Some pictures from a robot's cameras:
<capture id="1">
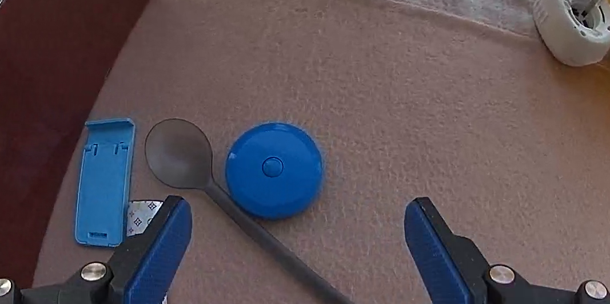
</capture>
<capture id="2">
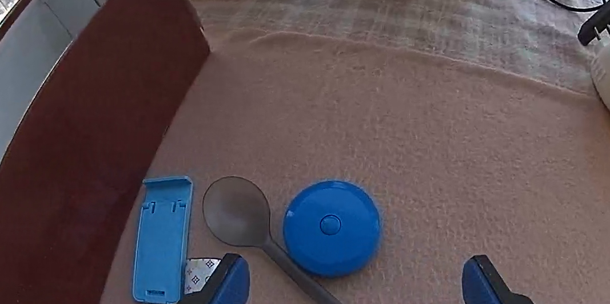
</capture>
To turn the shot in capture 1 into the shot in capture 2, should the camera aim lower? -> no
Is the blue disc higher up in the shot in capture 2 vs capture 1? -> no
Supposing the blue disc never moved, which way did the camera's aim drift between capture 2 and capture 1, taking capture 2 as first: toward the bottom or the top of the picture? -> the bottom
